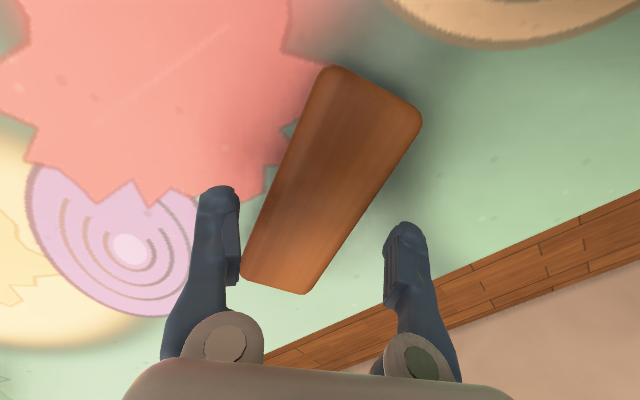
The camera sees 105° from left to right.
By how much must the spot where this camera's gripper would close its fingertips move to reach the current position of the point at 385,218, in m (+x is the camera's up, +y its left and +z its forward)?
(-0.001, -0.045, 0.039)

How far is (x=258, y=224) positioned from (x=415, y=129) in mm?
89

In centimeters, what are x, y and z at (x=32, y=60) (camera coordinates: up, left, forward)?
(6.2, 12.8, 11.0)

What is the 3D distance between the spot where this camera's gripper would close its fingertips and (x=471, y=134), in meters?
0.096

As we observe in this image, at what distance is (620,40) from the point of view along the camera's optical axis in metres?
0.113

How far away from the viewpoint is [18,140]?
0.128 m

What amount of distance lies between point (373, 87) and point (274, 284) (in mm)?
120

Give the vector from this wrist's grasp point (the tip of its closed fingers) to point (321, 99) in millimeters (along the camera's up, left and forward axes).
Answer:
(50, -2, -26)

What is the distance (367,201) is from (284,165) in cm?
4.4

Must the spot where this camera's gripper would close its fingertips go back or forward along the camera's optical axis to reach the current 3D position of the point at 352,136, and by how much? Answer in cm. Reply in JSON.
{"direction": "back", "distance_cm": 1.9}

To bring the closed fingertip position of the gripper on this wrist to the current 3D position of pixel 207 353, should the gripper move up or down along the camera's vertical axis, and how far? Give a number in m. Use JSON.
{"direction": "down", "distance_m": 0.023}

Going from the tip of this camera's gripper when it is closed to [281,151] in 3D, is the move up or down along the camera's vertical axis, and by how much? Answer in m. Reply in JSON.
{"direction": "up", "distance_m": 0.037}

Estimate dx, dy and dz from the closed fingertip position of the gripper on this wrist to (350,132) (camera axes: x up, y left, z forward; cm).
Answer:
(3.9, -1.5, -2.0)

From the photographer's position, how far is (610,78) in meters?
0.121

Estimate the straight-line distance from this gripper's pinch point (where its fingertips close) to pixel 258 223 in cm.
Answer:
3.3

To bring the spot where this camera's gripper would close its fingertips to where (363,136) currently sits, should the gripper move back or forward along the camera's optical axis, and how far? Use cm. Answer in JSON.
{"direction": "back", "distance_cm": 1.9}

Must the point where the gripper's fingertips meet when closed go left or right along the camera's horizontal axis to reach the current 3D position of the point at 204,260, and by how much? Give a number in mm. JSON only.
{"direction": "left", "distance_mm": 34}

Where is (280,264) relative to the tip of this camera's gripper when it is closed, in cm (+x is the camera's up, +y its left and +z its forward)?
(-2.6, 2.1, 2.0)

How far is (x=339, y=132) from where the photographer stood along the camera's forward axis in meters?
0.103

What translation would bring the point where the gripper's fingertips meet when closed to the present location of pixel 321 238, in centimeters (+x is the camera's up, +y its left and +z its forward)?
(-1.0, -0.3, 1.0)
